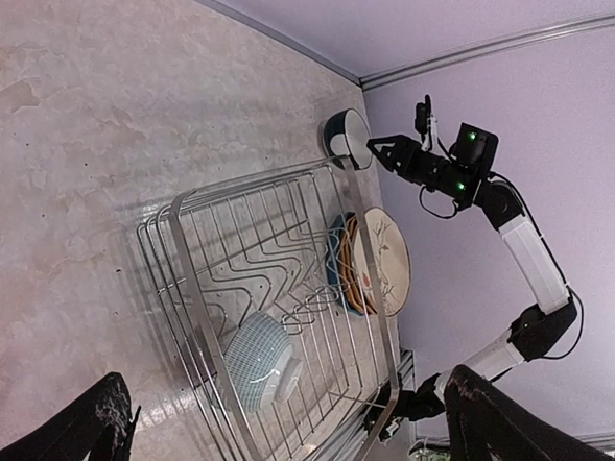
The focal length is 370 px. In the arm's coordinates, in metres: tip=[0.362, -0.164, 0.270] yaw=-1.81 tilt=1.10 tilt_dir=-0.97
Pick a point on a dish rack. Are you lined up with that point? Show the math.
Dish rack: pixel (237, 246)
Where the gripper would land, going straight down: (36, 329)
Error right in the picture ≈ 0.241 m
Error up in the picture ≈ 0.105 m
Picture right, in the arm's axes = (cos(yaw), sin(yaw)) = (cos(-1.81), sin(-1.81)) = (-0.237, -0.972)
Picture up, in the arm's axes = (-sin(yaw), cos(yaw)) = (0.972, -0.237)
Move = error right × picture right + error up × picture up = 0.241 × (-0.237, -0.972) + 0.105 × (0.972, -0.237) = (0.045, -0.259) m
Goal = tip + move = (0.362, -0.164) + (0.045, -0.259) = (0.407, -0.423) m
Distance to move = √(0.045² + (-0.259)²) = 0.263 m
Lined up (within 0.02 m)? 0.263 ≥ 0.02, so no
